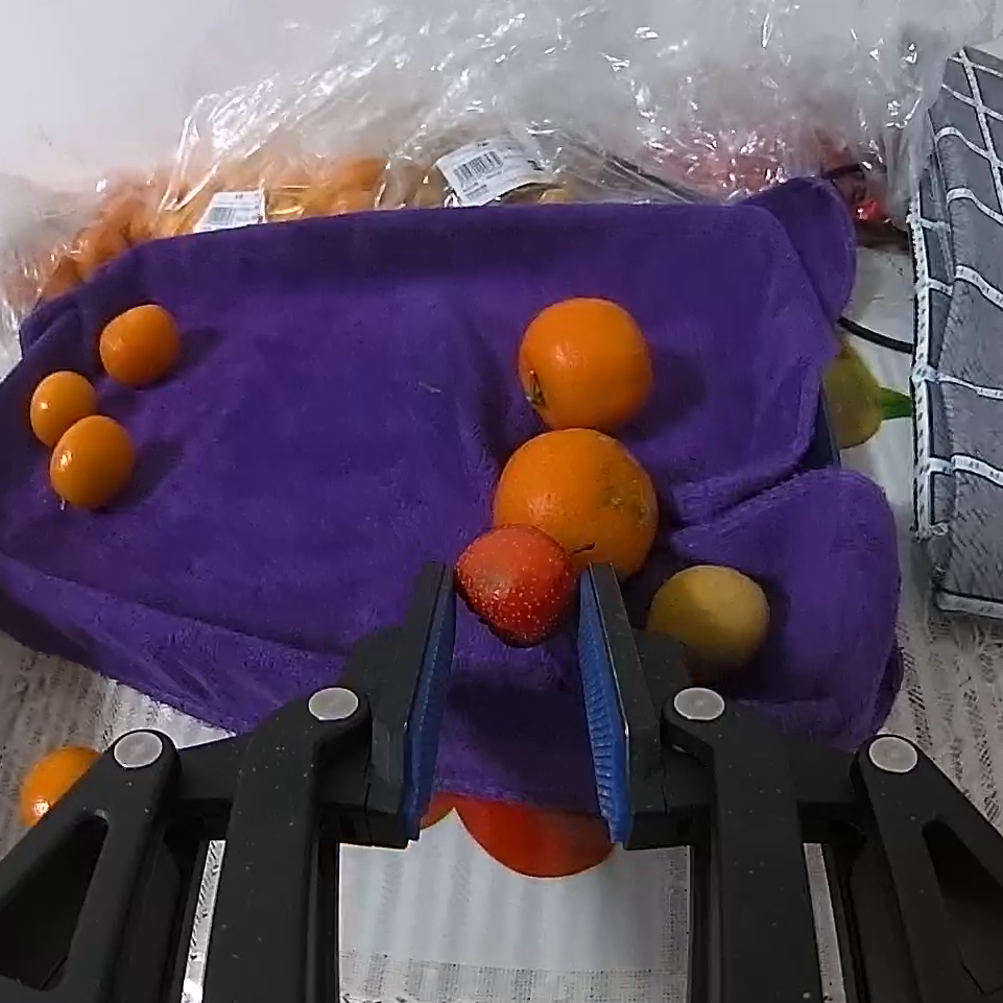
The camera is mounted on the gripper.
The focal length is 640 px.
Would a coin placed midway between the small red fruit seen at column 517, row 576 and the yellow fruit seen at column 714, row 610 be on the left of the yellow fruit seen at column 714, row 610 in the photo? yes
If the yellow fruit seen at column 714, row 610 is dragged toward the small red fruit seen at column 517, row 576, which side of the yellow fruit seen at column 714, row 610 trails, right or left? right
